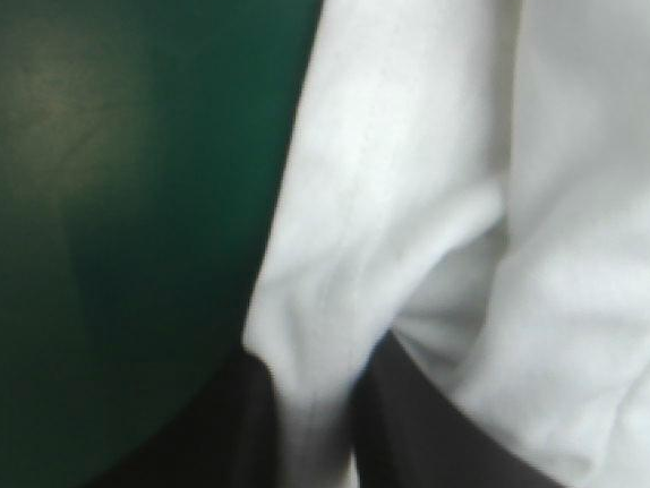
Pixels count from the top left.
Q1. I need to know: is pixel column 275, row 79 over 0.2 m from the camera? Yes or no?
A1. No.

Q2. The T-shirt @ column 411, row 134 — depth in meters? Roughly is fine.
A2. ~0.10 m.

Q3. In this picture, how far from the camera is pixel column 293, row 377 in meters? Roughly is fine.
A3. ~0.10 m.

